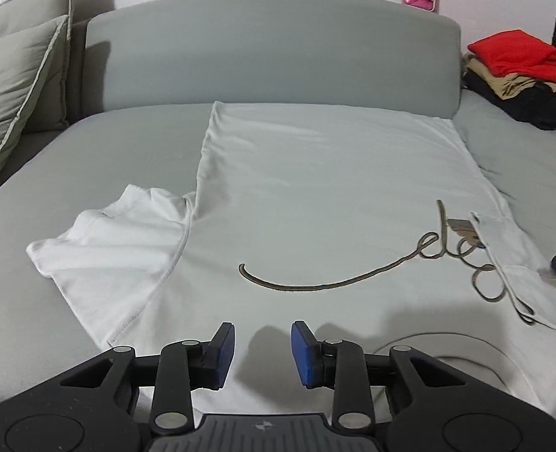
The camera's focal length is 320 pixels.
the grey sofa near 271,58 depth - 55.0 cm
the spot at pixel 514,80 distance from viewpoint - 44.8 cm
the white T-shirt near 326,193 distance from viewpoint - 34.2 cm
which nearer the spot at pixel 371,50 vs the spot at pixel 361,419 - The spot at pixel 361,419
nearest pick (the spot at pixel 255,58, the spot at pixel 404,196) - The spot at pixel 404,196
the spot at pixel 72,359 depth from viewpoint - 17.5 cm
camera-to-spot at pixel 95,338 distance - 18.9 cm
